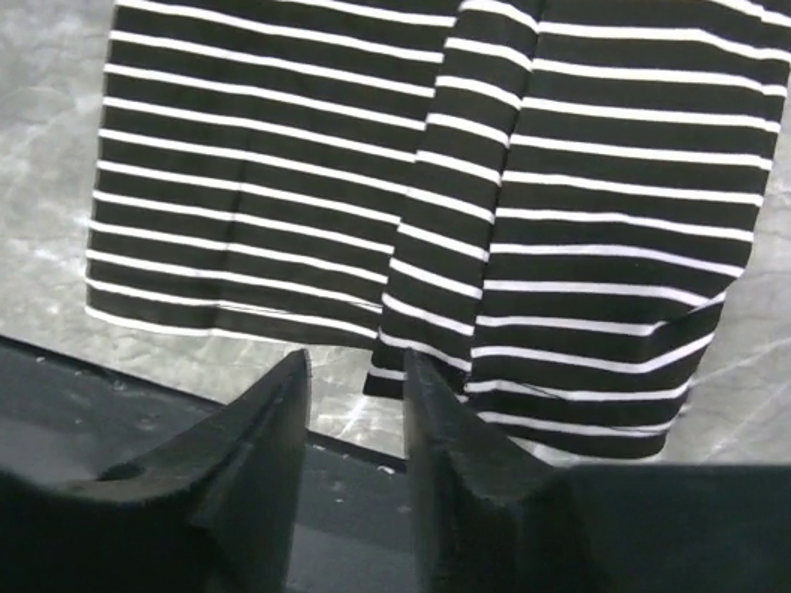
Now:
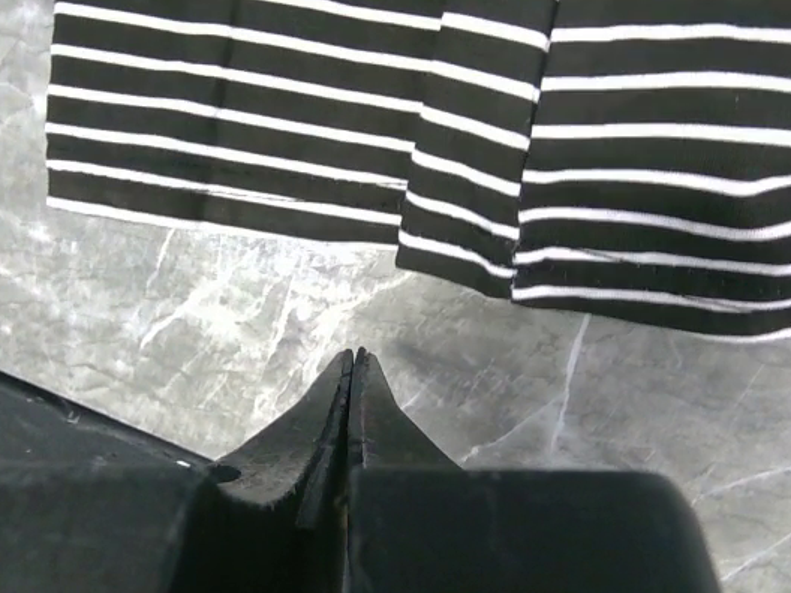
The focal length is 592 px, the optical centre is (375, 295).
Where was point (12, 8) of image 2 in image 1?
[55, 22]
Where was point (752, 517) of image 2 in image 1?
[714, 411]
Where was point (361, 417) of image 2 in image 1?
on the gripper
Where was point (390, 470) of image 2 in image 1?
on the gripper
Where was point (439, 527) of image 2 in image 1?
on the gripper
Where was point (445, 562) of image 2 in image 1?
on the gripper
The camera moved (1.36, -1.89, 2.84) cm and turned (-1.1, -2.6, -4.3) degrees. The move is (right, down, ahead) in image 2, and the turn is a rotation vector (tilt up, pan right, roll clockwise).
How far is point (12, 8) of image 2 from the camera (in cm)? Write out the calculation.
Same point in image 1: (55, 22)
Lens distortion: small
Corrected for the turn = (55, 22) rotated by (1.1, 2.6, 4.3) degrees = (107, -8)
Shift in x = 107 - 12 = 95 px
Pixels from centre = 107 - 375 = -268 px
Depth = (focal length × move right - pixels from centre × move ahead) / shift = (592 × 1.36 - (-268) × 2.84) / 95 = (805.12 - (-761.12)) / 95 = 1566.24 / 95 = 16.5 cm
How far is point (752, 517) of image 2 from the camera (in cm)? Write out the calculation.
Same point in image 1: (714, 411)
Lens distortion: small
Corrected for the turn = (714, 411) rotated by (1.1, 2.6, 4.3) degrees = (740, 429)
Shift in y = 429 - 517 = -88 px
Pixels from centre = 429 - 295 = 134 px
Depth = (focal length × move down - pixels from centre × move ahead) / shift = (592 × (-1.89) - 134 × 2.84) / (-88) = (-1118.88 - 380.56) / (-88) = -1499.44 / (-88) = 17.0 cm
